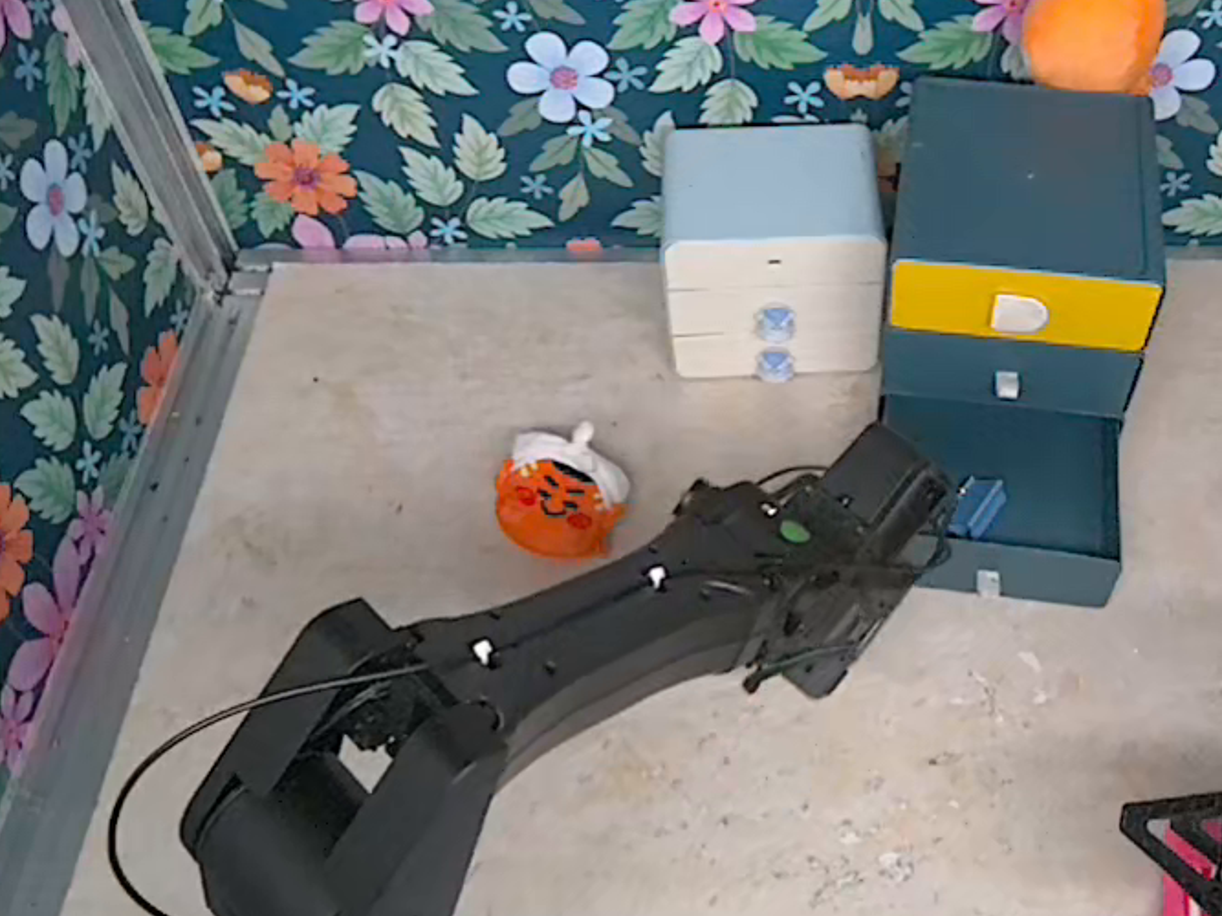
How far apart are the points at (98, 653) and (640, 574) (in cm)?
64.9
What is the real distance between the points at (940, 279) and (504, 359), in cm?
42.1
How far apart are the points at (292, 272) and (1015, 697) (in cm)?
74.0
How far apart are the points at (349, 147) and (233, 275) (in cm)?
18.2
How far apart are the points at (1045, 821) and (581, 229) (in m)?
0.660
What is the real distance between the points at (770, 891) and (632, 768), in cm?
12.7
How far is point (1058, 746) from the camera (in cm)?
93.6
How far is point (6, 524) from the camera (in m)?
0.972
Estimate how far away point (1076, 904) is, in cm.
86.7
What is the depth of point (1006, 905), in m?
0.864
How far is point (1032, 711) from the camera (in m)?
0.949
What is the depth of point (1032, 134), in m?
1.118
